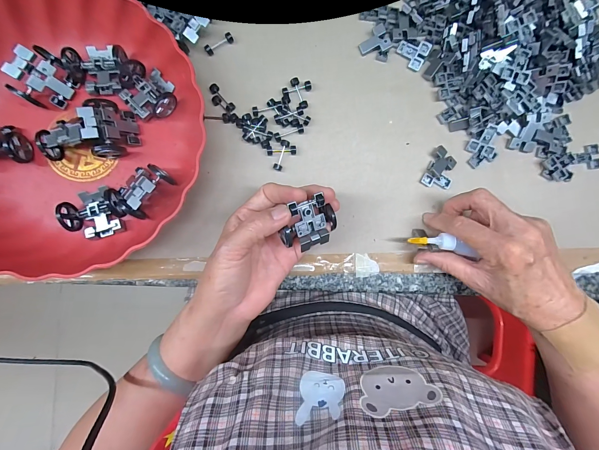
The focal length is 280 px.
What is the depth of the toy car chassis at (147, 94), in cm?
26.7
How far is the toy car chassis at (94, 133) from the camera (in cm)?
25.6
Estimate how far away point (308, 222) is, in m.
0.230
